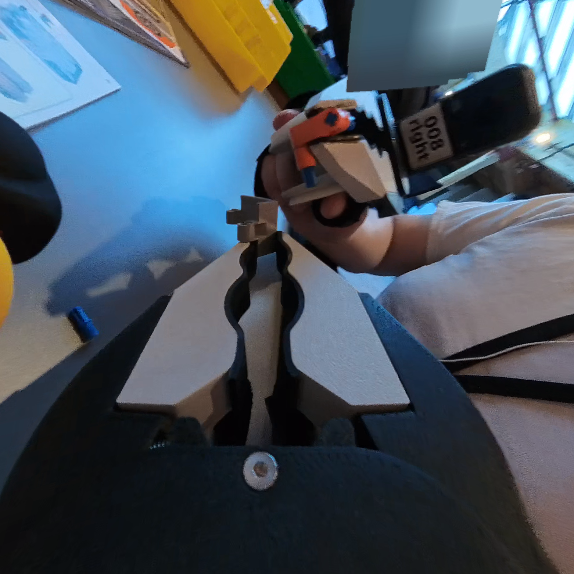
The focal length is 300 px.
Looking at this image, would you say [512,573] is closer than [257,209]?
Yes

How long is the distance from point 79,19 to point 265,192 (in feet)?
0.656

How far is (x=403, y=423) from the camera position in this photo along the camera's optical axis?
65 mm

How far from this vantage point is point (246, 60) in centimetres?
42.6

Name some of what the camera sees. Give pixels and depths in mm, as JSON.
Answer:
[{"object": "grey table", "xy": [153, 140], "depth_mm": 225}, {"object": "loose blue pin", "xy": [83, 322], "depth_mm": 127}]

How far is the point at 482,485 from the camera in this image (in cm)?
5.7

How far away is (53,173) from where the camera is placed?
0.145m

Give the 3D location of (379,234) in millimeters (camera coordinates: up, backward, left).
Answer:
(76, -422, -129)

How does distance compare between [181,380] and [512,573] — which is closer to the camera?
[512,573]

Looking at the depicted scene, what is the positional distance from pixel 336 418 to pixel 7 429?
0.113 m

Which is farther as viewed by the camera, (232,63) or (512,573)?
(232,63)

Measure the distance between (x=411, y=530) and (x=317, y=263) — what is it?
7.8 cm

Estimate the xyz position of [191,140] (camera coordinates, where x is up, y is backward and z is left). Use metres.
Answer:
(0.145, -0.275, 0.095)

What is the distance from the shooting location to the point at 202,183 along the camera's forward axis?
0.260 meters

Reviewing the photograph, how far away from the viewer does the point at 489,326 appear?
11.48 inches

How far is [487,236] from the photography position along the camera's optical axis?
1.252ft

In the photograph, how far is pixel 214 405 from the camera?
72 mm

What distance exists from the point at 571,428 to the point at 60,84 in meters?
0.414
